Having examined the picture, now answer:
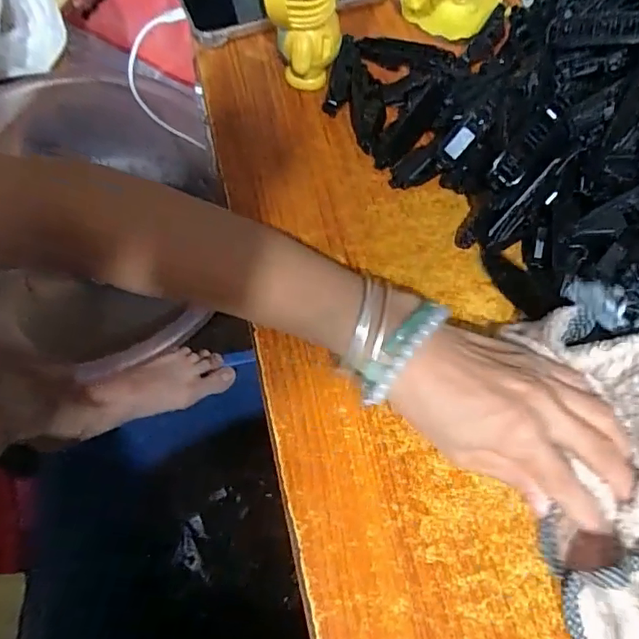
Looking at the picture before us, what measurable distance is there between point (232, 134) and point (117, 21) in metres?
0.634

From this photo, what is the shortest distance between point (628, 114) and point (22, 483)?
0.814 meters

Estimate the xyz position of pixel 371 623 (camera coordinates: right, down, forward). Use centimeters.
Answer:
(2.6, 14.8, 26.3)

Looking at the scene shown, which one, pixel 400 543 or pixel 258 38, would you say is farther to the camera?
pixel 258 38

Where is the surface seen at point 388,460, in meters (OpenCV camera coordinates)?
(0.039, 0.079, 0.299)

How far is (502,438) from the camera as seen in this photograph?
0.252 m

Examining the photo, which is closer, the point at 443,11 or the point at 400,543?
the point at 400,543

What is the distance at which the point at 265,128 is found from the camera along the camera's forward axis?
16.14 inches

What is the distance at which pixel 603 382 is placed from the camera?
10.98 inches

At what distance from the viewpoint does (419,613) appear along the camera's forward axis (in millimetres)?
264

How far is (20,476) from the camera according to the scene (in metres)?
0.773

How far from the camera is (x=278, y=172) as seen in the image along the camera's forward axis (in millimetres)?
385

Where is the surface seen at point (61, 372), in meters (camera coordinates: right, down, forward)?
(-0.240, 0.050, 0.546)

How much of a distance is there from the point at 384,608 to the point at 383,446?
8.0 cm

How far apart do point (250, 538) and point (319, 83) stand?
60.0 cm

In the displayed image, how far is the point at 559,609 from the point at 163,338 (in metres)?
0.424

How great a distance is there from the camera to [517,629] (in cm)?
25.7

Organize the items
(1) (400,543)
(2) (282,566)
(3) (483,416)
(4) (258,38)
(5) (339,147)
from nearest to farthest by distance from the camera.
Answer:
(3) (483,416)
(1) (400,543)
(5) (339,147)
(4) (258,38)
(2) (282,566)

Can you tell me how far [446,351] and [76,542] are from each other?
67.9 cm

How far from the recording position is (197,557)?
756 millimetres

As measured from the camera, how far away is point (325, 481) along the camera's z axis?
0.968 ft

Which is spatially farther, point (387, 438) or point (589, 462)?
point (387, 438)

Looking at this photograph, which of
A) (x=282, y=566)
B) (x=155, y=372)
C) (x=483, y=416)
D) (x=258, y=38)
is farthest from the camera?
(x=282, y=566)
